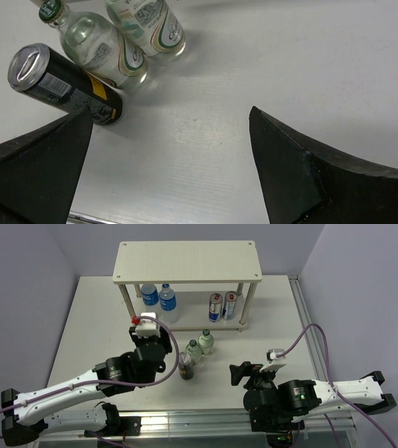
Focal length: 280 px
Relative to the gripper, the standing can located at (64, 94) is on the left.
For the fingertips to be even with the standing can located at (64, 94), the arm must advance 9.9 cm.
